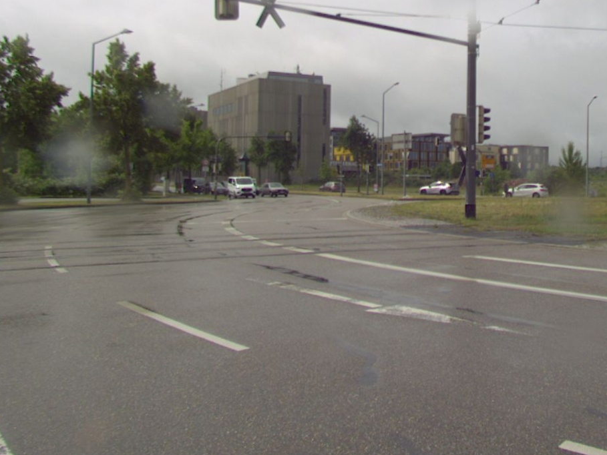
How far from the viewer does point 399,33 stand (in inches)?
748

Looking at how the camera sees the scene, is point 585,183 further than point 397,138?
Yes

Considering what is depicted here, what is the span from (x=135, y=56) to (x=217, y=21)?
2906 centimetres

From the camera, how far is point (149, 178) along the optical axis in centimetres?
6967

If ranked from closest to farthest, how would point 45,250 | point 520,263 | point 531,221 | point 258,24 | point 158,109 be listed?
point 520,263
point 45,250
point 258,24
point 531,221
point 158,109

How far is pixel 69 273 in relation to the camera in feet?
36.4

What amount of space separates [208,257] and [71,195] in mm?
46876

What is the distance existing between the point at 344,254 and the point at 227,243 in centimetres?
362

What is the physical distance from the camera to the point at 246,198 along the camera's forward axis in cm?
6514

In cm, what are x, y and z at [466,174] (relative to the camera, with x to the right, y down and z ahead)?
(500, -156, 1994)

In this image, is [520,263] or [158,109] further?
[158,109]

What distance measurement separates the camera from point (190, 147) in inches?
2874

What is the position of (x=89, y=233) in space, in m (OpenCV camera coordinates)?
(-5.89, 0.09, 19.95)

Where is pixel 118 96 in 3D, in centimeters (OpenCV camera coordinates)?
(-1178, -834, 4477)

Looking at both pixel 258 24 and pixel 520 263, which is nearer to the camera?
pixel 520 263

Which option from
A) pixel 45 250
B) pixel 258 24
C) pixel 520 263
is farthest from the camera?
pixel 258 24

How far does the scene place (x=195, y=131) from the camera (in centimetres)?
7290

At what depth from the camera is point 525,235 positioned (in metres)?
15.7

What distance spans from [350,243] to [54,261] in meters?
5.72

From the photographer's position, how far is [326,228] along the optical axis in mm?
19963

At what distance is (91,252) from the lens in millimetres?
14666

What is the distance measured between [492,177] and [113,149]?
47345mm

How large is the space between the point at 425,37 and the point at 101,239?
1043cm
